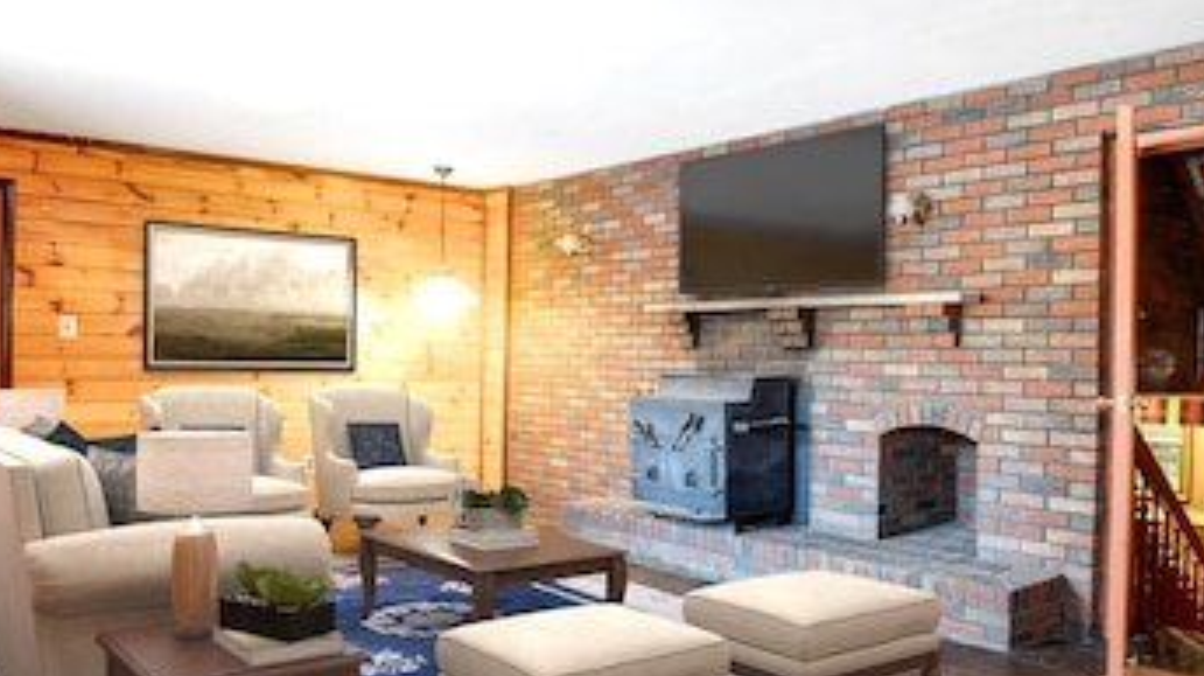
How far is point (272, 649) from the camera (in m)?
2.328
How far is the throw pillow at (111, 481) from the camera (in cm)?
316.0
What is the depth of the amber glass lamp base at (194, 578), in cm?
243.0
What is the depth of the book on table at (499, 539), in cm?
447.3
